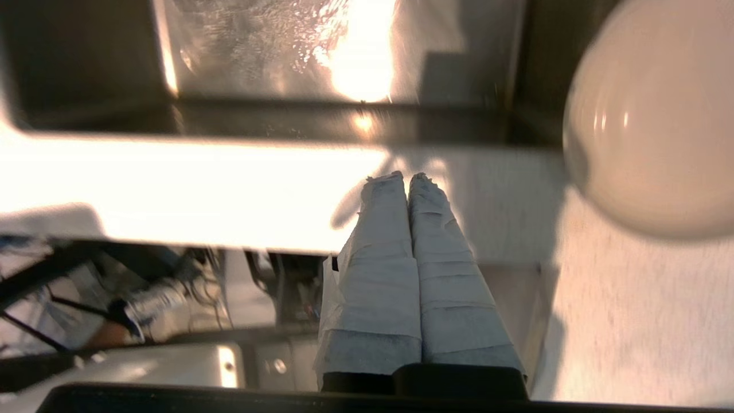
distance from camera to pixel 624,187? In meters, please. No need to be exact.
0.28 metres.
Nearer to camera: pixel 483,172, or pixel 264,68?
Pixel 483,172.
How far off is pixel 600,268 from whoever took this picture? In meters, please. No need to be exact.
0.33 metres.
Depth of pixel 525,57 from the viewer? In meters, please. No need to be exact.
0.44 metres.
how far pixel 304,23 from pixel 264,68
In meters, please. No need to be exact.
0.08 metres.
